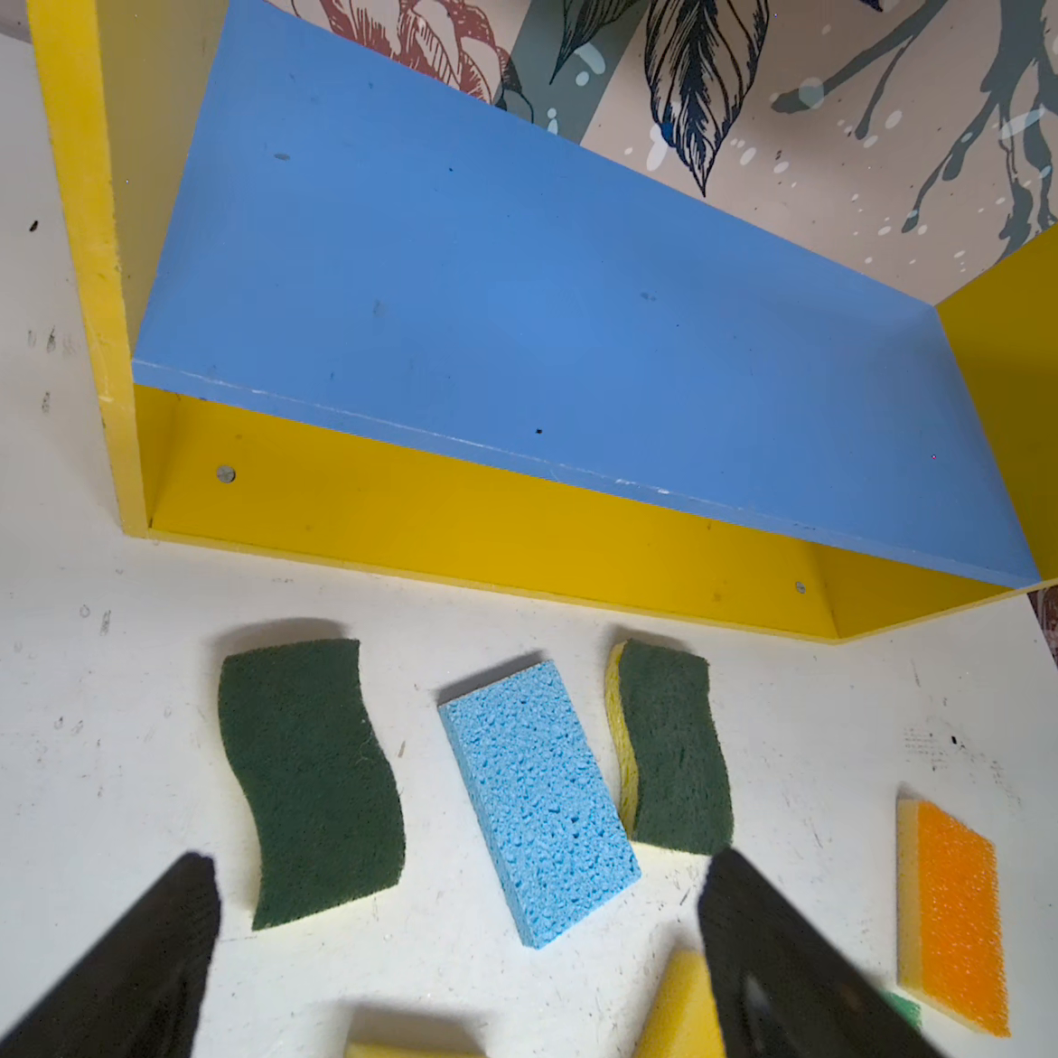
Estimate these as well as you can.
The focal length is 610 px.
Measure the width of the green sponge near (305, 754) from the image. Give it in millimeters. Roughly is fine. Use a full sentence.

The estimated width of the green sponge near (305, 754) is 66 millimeters.

Of the light blue sponge near (546, 810) and the green sponge near (305, 754), which lies nearer to the camera? Use a full sentence.

Comparing the light blue sponge near (546, 810) with the green sponge near (305, 754), the nearer to the camera is the green sponge.

